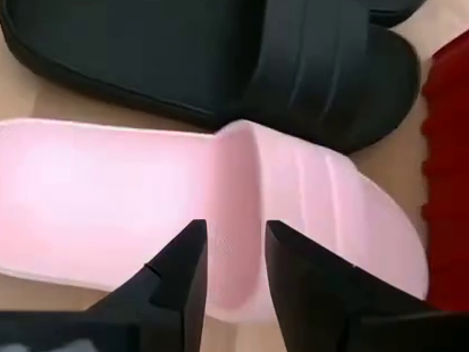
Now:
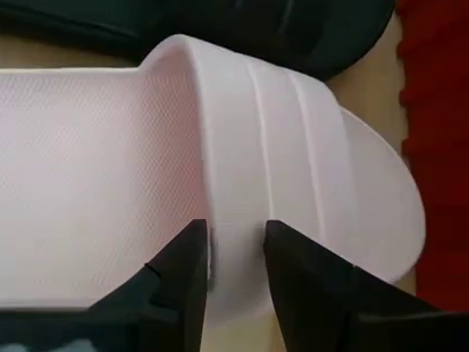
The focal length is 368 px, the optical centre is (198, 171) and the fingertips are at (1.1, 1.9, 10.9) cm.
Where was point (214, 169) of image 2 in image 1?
[266, 216]
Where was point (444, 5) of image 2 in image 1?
[461, 96]
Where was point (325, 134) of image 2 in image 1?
[348, 195]
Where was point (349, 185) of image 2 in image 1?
[367, 239]
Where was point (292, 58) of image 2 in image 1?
[328, 138]
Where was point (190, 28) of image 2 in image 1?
[256, 114]
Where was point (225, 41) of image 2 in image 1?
[280, 126]
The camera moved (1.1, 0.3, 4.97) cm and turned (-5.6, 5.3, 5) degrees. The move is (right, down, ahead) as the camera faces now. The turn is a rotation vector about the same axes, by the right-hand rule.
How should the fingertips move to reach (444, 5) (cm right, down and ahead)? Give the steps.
Same point in image 1: (461, 96)
Lens distortion: small
Without the rotation = (461, 96) rotated by (5.6, -5.3, -5) degrees = (410, 43)
Shift in y = 43 - 5 = 38 px
Pixels from centre = 43 - 171 = -128 px
Depth = (focal length × move down - pixels from centre × move ahead) / shift = (368 × 0.3 - (-128) × 4.97) / 38 = (110.4 - (-636.16)) / 38 = 746.56 / 38 = 19.6 cm
Right of the camera ≈ 13.3 cm
Down from the camera ≈ -9.0 cm
From the fingertips = (right, down, depth) - fingertips = (13.3, -9.0, 19.6) - (1.1, 1.9, 10.9) = (12.2, -10.9, 8.7) cm
If I closed now, would that point be between the fingertips? no
